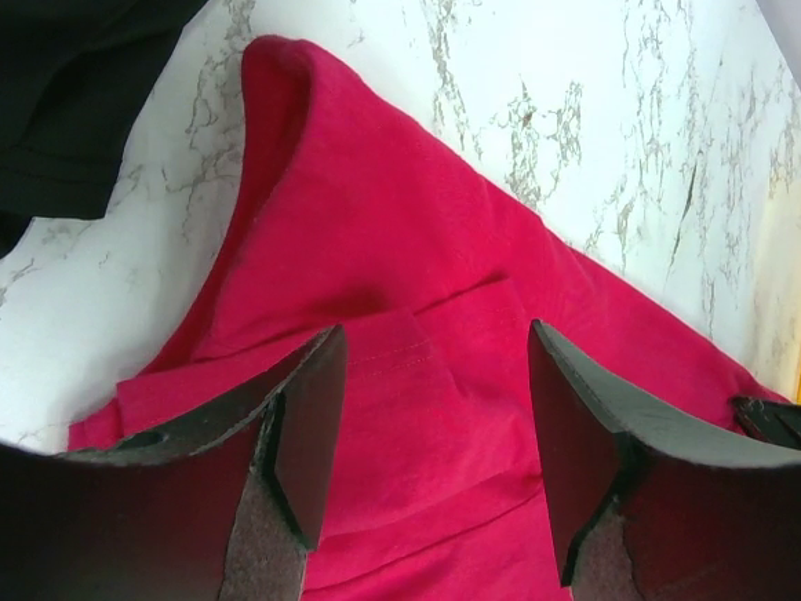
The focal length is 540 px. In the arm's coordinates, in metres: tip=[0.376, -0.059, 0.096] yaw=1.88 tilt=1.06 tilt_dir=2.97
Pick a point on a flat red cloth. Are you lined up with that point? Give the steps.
Flat red cloth: at (378, 215)
Going straight down, the gripper lands at: (299, 320)
Gap right in the image ≈ 0.025 m
Gap up in the image ≈ 0.041 m
Image right, in the arm's axes = (cos(yaw), sin(yaw)) = (cos(1.88), sin(1.88)) = (-0.304, 0.953)
Image up, in the arm's axes = (-sin(yaw), cos(yaw)) = (-0.953, -0.304)
Move = gap right × image right + gap up × image up = 0.025 × (-0.304, 0.953) + 0.041 × (-0.953, -0.304) = (-0.047, 0.011) m
Target = tip + move = (0.376, -0.059) + (-0.047, 0.011) = (0.329, -0.048) m
Distance to move = √((-0.047)² + 0.011²) = 0.048 m
Lined up (within 0.02 m)? 0.048 ≥ 0.02, so no
